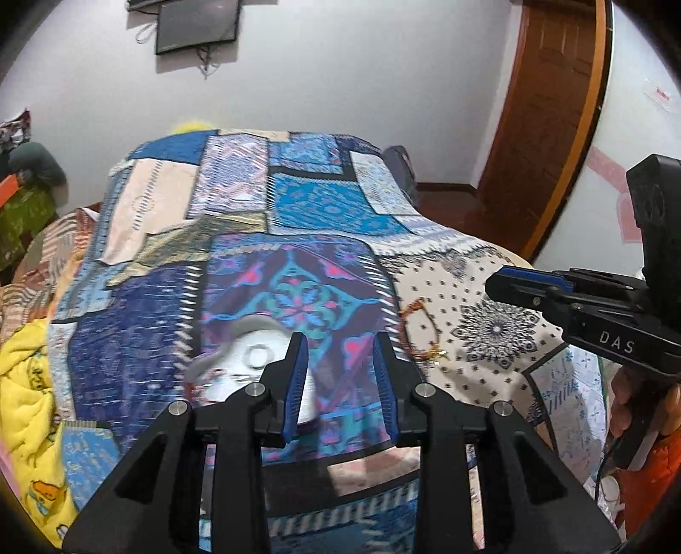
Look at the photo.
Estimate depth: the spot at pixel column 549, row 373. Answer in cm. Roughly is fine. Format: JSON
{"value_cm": 19}

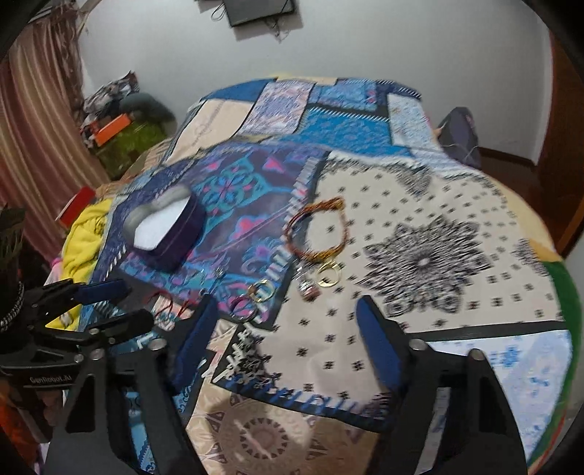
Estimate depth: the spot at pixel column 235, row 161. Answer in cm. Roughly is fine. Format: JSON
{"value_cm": 29}

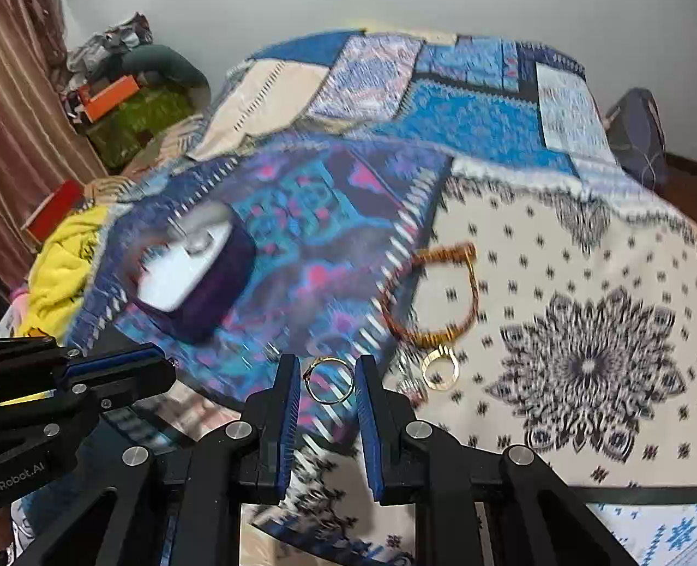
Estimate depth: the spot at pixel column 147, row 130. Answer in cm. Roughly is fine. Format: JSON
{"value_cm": 108}

